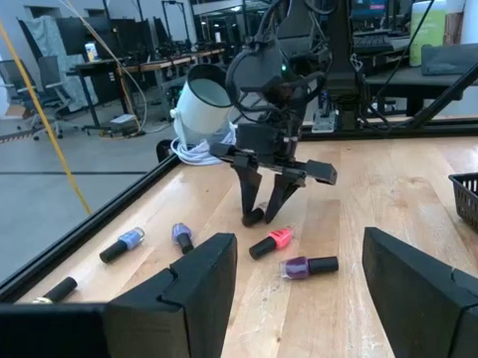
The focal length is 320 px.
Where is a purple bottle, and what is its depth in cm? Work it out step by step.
Position in the image: (302, 267)
Edge pixels: (280, 268), (338, 268)
Apparent size = 338 - 280 = 58 px
Physical size ≈ 6.2 cm
Depth = focal length · physical size / apparent size = 320 · 6.2 / 58 = 34.2 cm
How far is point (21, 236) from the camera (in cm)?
205.6
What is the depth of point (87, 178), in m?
2.84
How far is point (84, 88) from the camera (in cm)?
363.6
